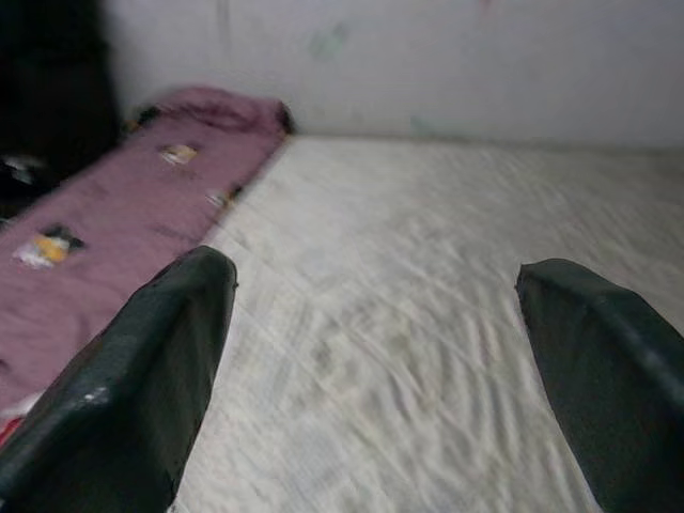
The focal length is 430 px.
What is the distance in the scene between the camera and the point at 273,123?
1273mm

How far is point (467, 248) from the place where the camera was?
85.1 centimetres

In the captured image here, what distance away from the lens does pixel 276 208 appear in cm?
98.6

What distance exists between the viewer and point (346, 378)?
587 millimetres

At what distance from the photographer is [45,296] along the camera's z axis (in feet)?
2.297

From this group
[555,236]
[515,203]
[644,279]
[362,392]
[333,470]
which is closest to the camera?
[333,470]

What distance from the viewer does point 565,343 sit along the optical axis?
3.26 inches

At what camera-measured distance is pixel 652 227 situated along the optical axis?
0.928m

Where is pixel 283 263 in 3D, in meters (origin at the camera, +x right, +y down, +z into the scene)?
(-0.109, 0.022, 0.810)

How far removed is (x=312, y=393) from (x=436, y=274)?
330 mm

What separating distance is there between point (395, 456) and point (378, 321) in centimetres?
22.3

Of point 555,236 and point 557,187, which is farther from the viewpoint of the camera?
point 557,187

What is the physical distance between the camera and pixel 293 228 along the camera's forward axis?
913 mm

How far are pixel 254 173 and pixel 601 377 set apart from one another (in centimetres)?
110.0

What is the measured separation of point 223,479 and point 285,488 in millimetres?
69

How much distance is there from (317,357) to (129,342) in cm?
57.3

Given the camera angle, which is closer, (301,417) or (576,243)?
(301,417)

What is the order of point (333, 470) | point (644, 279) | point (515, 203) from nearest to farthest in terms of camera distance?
point (333, 470)
point (644, 279)
point (515, 203)

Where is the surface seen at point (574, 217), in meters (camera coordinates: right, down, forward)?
(0.508, -0.074, 0.959)

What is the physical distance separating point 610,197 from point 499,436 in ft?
2.550

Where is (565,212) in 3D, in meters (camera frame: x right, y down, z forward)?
(0.498, -0.088, 0.978)

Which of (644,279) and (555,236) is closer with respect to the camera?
(644,279)

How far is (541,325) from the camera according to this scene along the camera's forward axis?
0.307 ft
